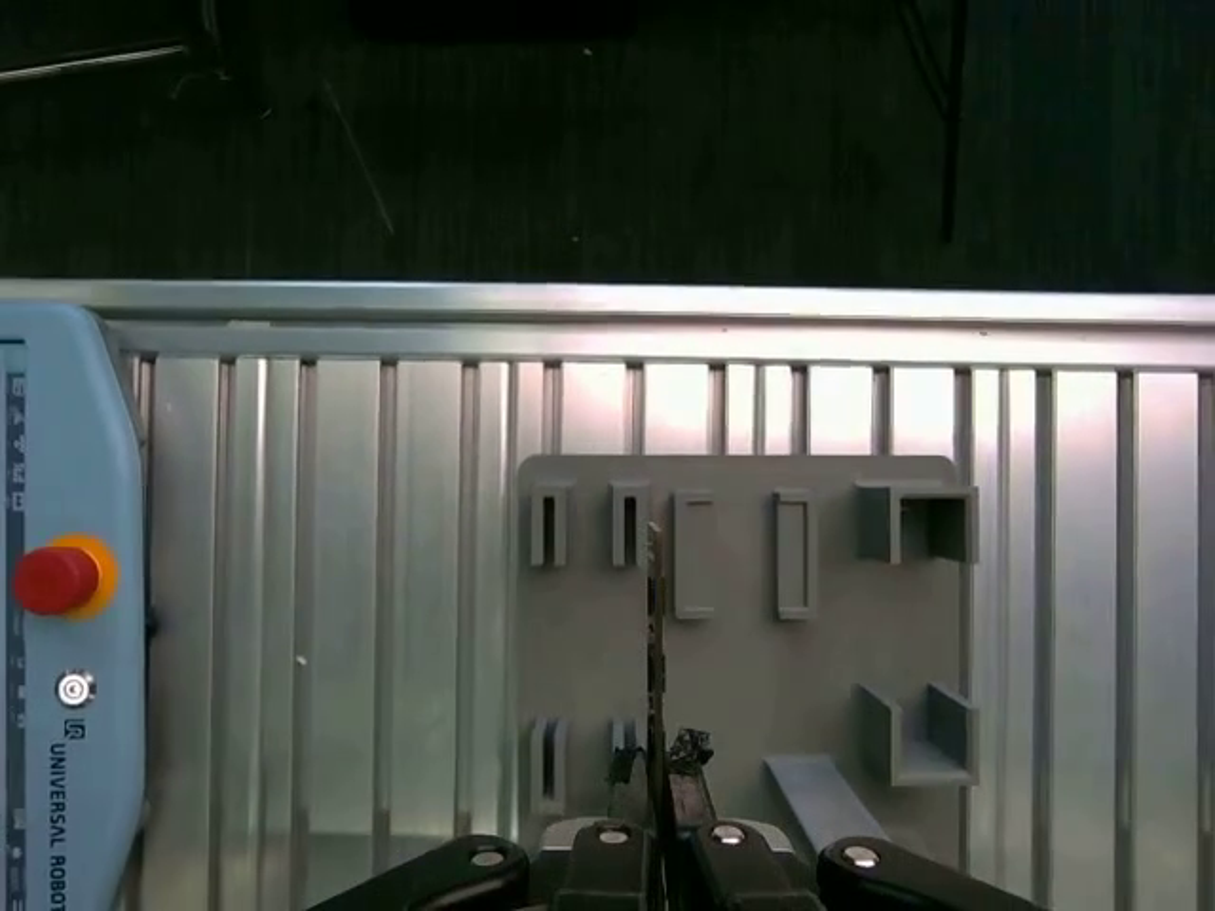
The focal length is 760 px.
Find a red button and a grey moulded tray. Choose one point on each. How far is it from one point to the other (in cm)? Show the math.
Red button: at (57, 579), depth ≈ 30.9 cm
Grey moulded tray: at (811, 574), depth ≈ 34.0 cm
Gap in the image plane ≈ 32.0 cm
Depth gap = 34.0 - 30.9 = 3.1 cm
Total distance = √(gap in the image plane² + depth gap²) = √(32.0² + 3.1²) = 32.1 cm
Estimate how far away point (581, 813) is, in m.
0.35
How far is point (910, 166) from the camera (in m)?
1.19
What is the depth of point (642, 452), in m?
0.36
